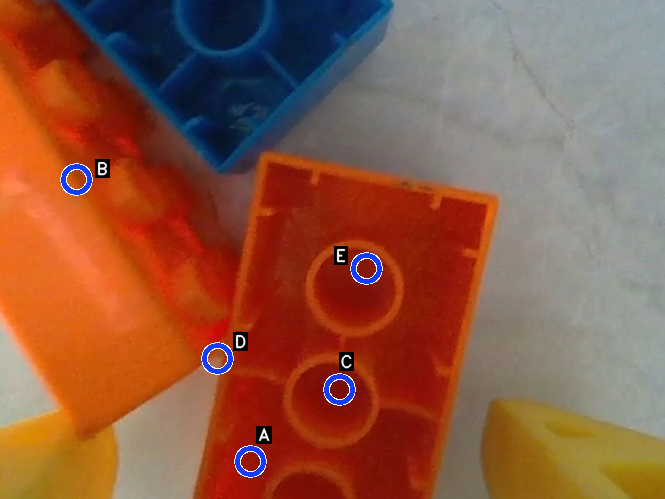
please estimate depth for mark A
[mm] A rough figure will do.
87 millimetres
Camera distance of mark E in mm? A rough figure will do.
87 millimetres
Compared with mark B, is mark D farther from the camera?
yep
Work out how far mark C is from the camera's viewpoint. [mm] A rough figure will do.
87 millimetres
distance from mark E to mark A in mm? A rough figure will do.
33 millimetres
